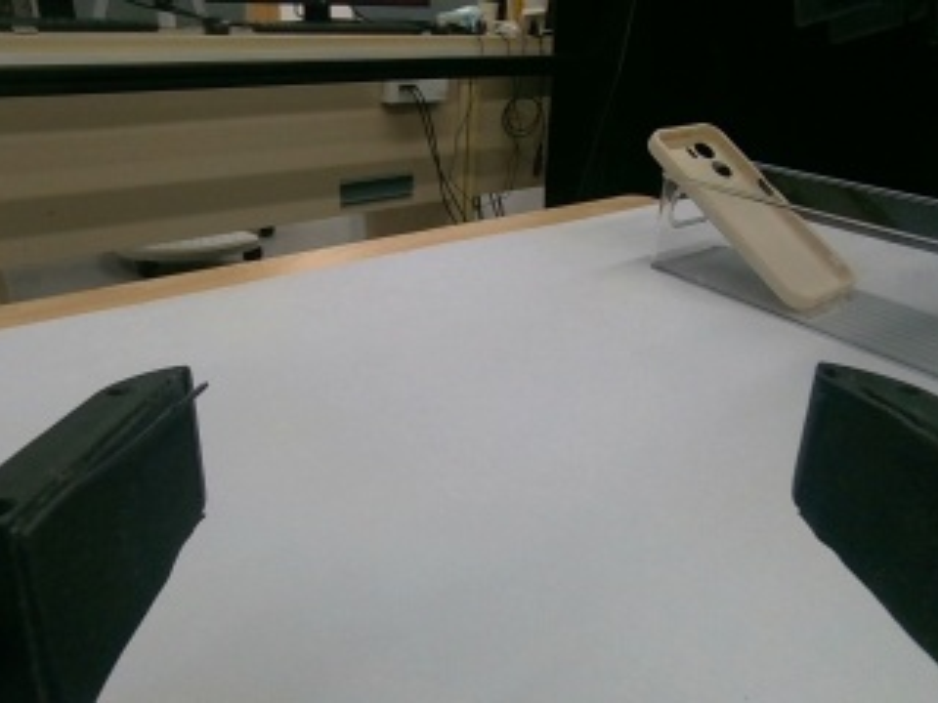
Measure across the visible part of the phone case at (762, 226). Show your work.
Actual size ≈ 17.0 cm
Edges: (672, 129), (831, 301)
Apparent size = √((831 − 672)² + (301 − 129)²) = 234 px
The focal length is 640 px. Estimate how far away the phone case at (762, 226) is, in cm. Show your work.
Depth = focal length × actual size / apparent size = 640 × 17.0 / 234 = 46.5 cm
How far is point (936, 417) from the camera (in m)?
0.076
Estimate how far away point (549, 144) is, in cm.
159.9
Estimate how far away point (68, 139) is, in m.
1.242
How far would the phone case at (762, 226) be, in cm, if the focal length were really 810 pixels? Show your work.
Depth = focal length × actual size / apparent size = 810 × 17.0 / 234 = 58.8 cm
